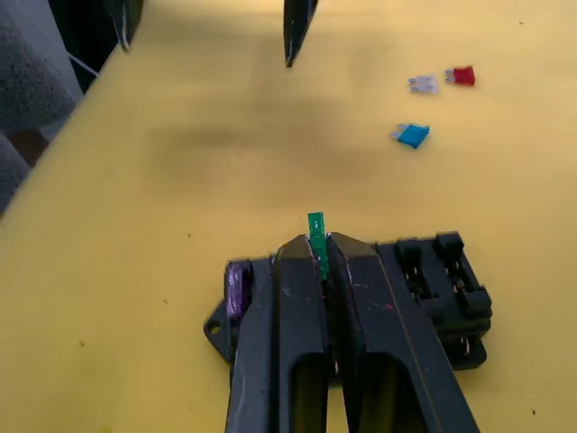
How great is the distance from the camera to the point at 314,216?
120mm

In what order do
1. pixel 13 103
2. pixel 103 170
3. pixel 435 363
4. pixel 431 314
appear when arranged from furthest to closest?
pixel 13 103, pixel 103 170, pixel 431 314, pixel 435 363

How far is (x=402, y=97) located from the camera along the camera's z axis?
0.833 ft

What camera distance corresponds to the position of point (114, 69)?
0.29 meters

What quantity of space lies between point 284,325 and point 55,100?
2.625 feet

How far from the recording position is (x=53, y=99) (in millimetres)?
674

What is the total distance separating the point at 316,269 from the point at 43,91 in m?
0.78

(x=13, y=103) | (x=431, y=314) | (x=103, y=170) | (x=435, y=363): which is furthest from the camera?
(x=13, y=103)

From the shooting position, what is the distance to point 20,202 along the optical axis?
0.20 metres

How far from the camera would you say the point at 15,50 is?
0.58m

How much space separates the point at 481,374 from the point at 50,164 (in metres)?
0.26

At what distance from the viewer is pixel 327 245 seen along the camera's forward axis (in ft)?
0.32

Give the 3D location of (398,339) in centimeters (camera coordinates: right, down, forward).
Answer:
(1.9, 2.1, 6.1)

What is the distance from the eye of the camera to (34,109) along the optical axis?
0.65 metres

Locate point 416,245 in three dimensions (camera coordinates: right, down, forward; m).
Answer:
(0.052, 0.013, 0.144)

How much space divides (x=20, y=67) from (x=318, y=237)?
0.73m

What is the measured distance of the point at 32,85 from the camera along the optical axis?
2.055 ft

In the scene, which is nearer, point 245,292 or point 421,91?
point 245,292

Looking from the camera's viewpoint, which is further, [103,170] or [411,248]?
[103,170]

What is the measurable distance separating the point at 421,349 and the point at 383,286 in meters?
0.01

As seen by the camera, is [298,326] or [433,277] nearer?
[298,326]

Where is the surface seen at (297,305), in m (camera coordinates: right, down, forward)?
(0.001, 0.017, 0.064)
